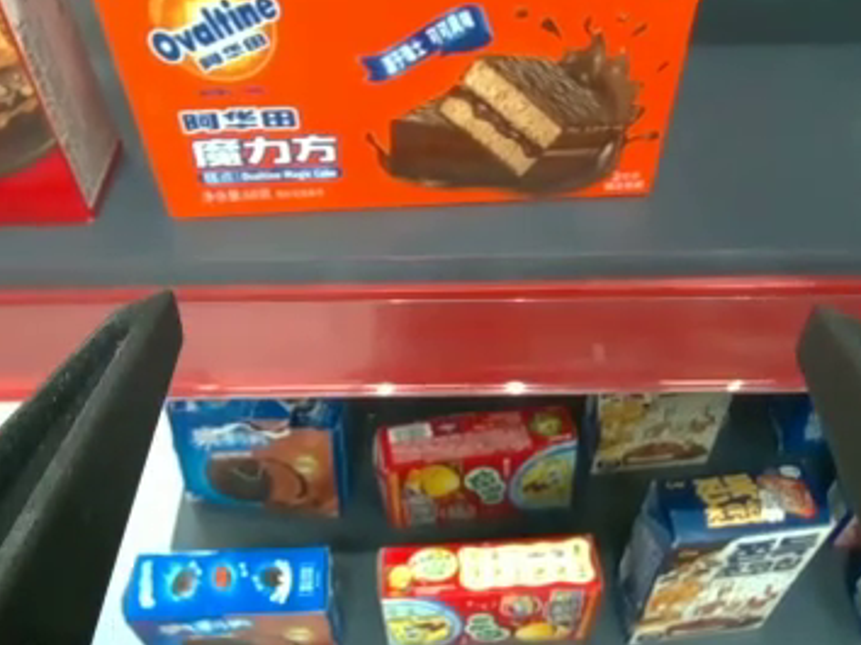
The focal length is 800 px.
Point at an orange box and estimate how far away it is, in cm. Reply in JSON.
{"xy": [373, 66], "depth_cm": 22.3}
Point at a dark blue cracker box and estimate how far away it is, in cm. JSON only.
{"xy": [227, 609], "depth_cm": 46.4}
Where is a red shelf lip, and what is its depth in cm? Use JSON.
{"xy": [682, 334], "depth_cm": 24.3}
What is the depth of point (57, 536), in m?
0.086
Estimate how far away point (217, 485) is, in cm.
57.4
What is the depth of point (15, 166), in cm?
23.4
